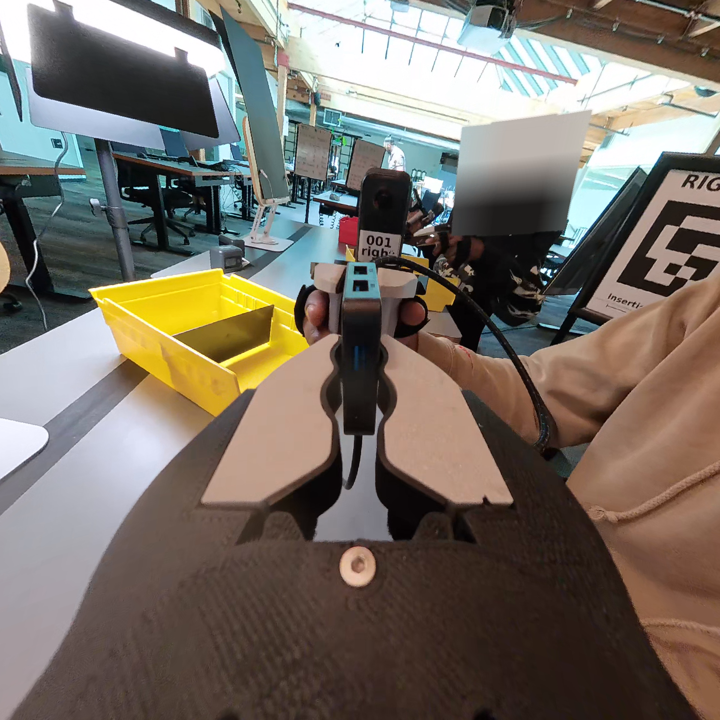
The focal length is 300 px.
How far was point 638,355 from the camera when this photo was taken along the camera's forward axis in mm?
334

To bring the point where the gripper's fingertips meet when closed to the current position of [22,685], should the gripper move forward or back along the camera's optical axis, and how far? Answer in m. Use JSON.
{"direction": "forward", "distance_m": 0.043}

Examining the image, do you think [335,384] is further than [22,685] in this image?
No

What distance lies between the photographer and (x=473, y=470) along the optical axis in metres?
0.070

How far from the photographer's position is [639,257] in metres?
0.583

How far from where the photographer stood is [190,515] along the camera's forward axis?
0.199 ft

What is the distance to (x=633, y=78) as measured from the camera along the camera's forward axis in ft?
14.314

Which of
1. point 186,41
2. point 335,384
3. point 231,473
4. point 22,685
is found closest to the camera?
point 231,473

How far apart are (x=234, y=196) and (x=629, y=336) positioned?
5.353 m

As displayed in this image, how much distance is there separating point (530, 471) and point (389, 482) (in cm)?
3.3

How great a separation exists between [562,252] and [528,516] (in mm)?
4854

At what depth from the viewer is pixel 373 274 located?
125mm

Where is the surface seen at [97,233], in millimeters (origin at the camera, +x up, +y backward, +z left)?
(1271, -3034, 2638)

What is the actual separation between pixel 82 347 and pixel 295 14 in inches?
282.56

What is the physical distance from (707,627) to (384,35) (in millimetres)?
7065

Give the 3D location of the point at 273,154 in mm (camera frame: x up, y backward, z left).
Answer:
(722, -1063, 304)

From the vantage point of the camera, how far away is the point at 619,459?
0.992ft

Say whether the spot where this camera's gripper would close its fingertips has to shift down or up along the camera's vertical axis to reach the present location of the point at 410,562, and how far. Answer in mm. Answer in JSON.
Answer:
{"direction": "down", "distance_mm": 43}

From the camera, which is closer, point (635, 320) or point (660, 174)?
point (635, 320)

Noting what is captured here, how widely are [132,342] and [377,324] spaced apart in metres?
0.454

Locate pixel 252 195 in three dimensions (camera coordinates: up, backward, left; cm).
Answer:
(259.9, -476.4, 169.4)

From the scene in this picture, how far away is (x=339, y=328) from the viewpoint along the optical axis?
0.210 meters

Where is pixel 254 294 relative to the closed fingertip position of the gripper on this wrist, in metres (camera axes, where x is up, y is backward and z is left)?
(0.110, -0.408, 0.192)

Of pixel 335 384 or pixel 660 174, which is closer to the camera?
pixel 335 384

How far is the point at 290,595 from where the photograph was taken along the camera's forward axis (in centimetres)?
4.6

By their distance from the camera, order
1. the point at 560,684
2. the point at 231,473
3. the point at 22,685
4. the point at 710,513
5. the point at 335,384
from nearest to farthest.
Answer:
1. the point at 560,684
2. the point at 231,473
3. the point at 335,384
4. the point at 22,685
5. the point at 710,513

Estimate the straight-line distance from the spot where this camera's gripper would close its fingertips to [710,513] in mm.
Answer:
313
